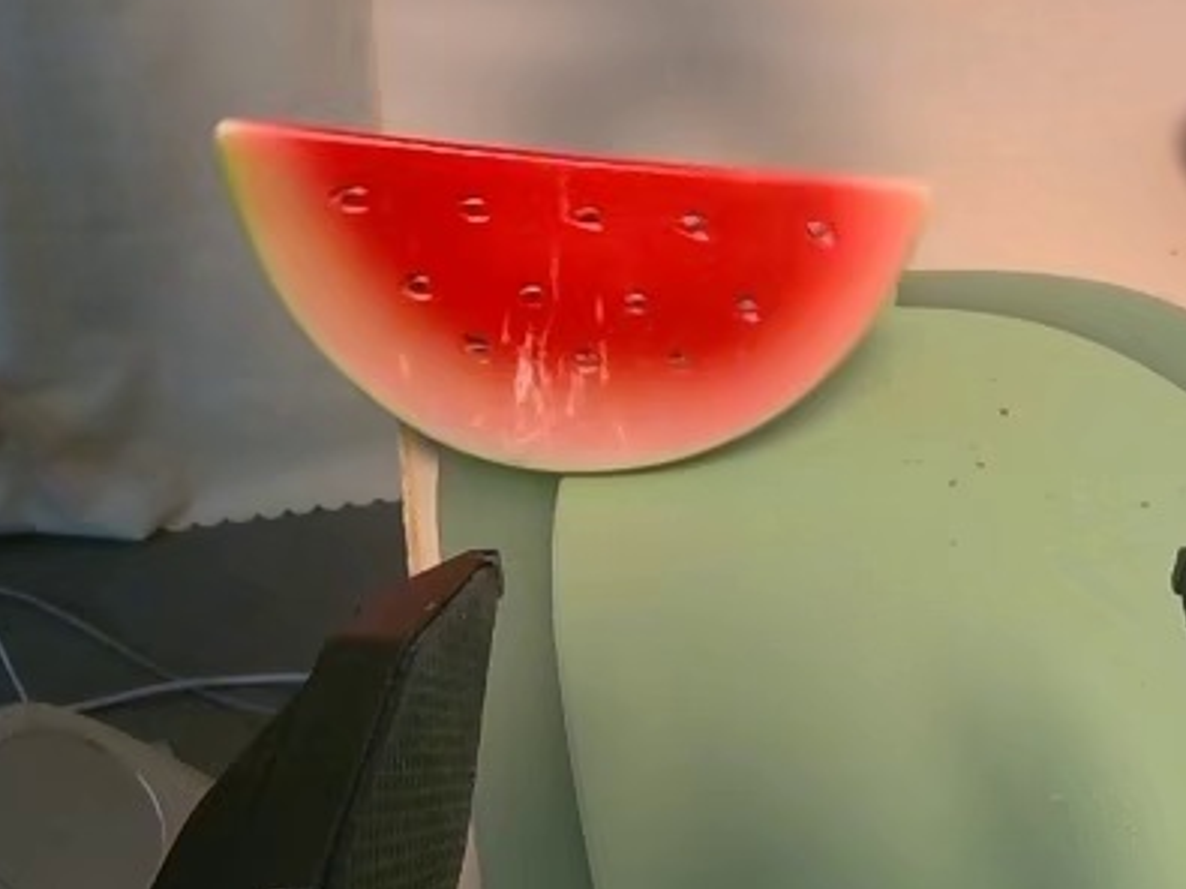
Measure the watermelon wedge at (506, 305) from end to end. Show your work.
True size ≈ 12.2 cm
Opposite edges: (275, 284), (858, 339)
Size in the image = √((858 - 275)² + (339 - 284)²) = 586 px
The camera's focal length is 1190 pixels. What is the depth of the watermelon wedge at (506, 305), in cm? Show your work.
Distance = focal length · true size / size in the image = 1190 · 12.2 / 586 = 24.8 cm
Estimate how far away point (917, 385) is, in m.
0.30
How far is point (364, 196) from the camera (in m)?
0.24
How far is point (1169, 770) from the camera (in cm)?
22.1
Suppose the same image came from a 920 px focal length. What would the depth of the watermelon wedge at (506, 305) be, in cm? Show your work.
Distance = focal length · true size / size in the image = 920 · 12.2 / 586 = 19.2 cm
